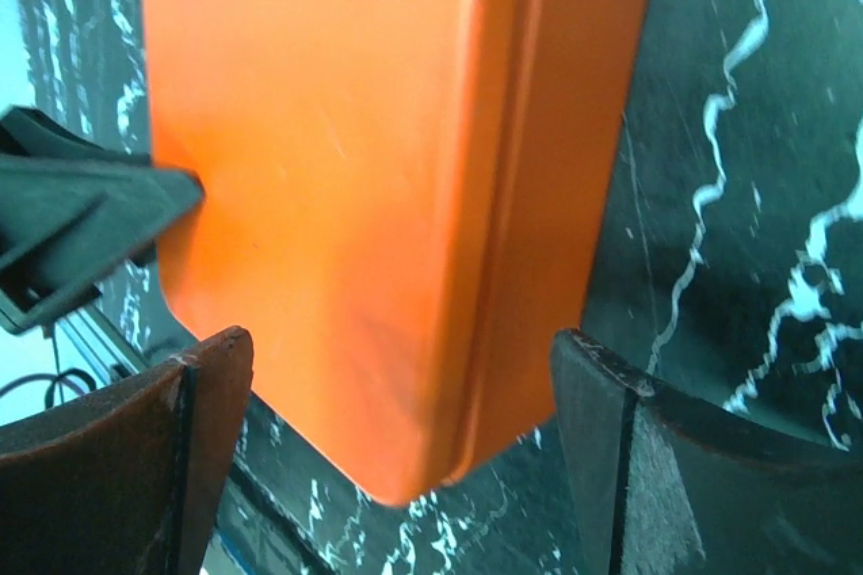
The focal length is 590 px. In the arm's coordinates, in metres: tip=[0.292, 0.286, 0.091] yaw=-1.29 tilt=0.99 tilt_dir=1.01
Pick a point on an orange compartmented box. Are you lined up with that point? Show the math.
Orange compartmented box: at (390, 75)
Spot straight below the gripper: (408, 338)
Error right in the picture ~ -0.002 m
Error up in the picture ~ 0.065 m
Picture right, in the arm's axes = (cos(yaw), sin(yaw)) = (cos(-1.29), sin(-1.29)) = (0.277, -0.961)
Picture up, in the arm's axes = (-sin(yaw), cos(yaw)) = (0.961, 0.277)
Move = error right * picture right + error up * picture up = -0.002 * (0.277, -0.961) + 0.065 * (0.961, 0.277) = (0.062, 0.020) m
Target = tip + move = (0.292, 0.286) + (0.062, 0.020) = (0.354, 0.306) m
Length of the move = sqrt(0.062**2 + 0.020**2) = 0.065 m
Lined up (within 0.02 m)? 0.065 >= 0.02, so no
